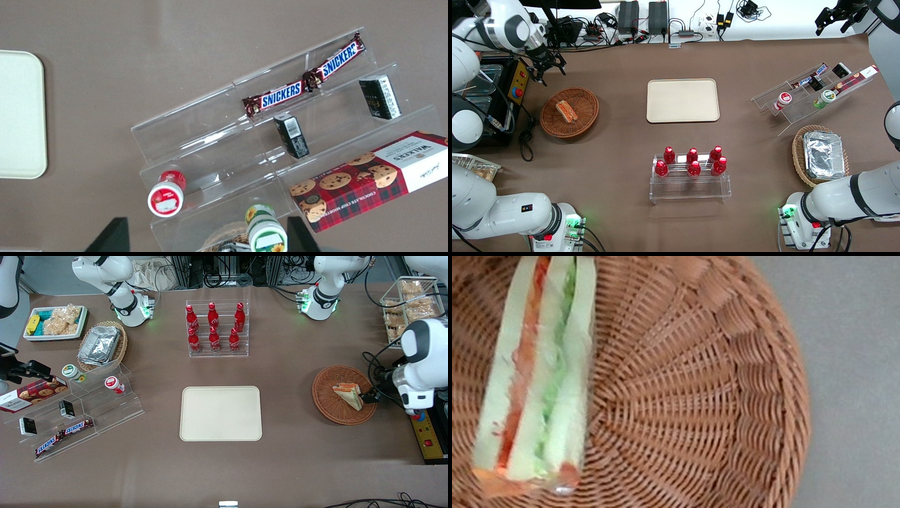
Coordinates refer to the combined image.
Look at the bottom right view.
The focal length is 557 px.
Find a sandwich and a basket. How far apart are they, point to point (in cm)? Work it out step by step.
Sandwich: pixel (535, 374), depth ≈ 29.3 cm
Basket: pixel (726, 502), depth ≈ 37.1 cm
Difference in the image plane ≈ 14.1 cm
Depth difference = 37.1 - 29.3 = 7.8 cm
Straight-line distance = √(difference in the image plane² + depth difference²) = √(14.1² + 7.8²) = 16.1 cm
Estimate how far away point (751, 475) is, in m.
0.356
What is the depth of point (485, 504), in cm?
40.1
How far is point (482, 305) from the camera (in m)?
0.362
